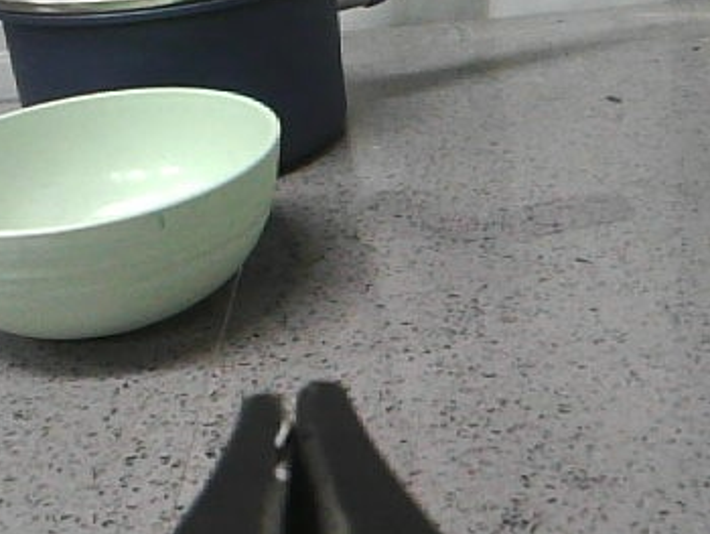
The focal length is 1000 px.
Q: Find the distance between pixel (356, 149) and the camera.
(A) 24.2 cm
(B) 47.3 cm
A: (B)
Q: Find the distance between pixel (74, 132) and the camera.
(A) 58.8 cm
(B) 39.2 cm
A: (B)
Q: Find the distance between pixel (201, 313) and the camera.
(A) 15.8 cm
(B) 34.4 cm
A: (B)
